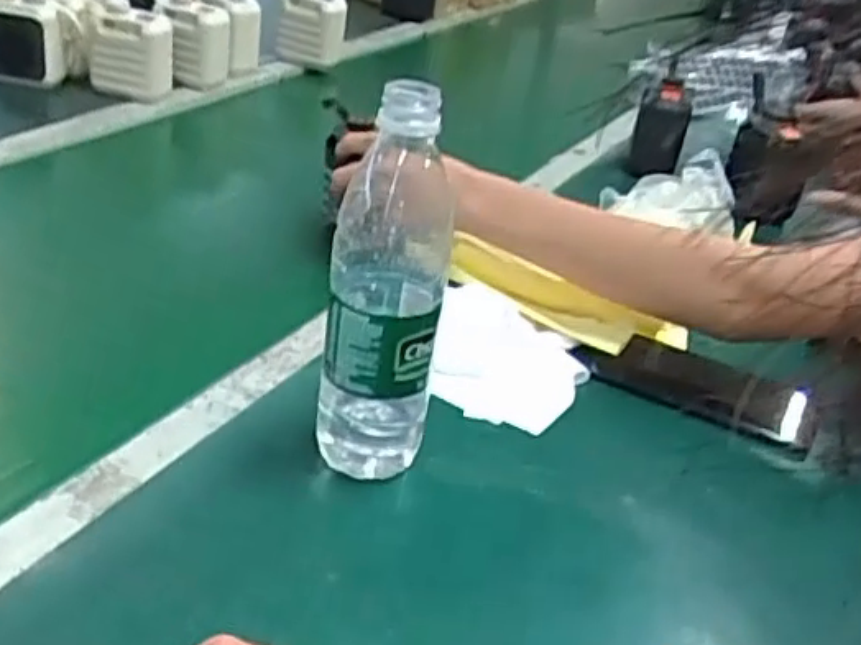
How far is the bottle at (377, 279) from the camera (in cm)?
53.5
